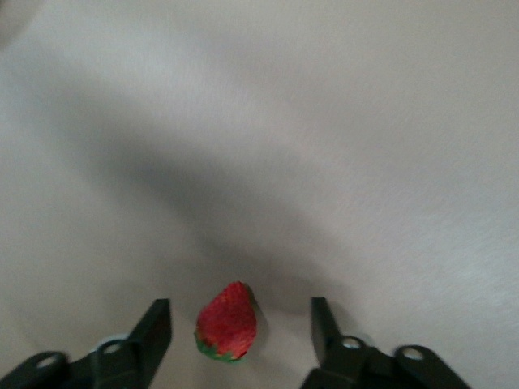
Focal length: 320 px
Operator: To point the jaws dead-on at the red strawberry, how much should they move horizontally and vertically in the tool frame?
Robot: Left by 0.006 m, down by 0.000 m.
